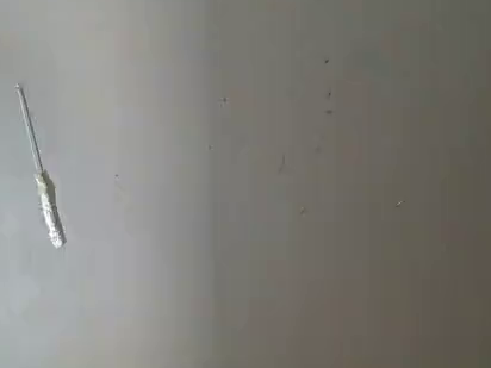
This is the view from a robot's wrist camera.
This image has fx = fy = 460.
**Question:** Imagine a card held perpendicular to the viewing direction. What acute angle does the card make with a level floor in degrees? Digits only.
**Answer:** 8

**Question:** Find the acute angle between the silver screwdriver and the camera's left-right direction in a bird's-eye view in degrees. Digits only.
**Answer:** 81

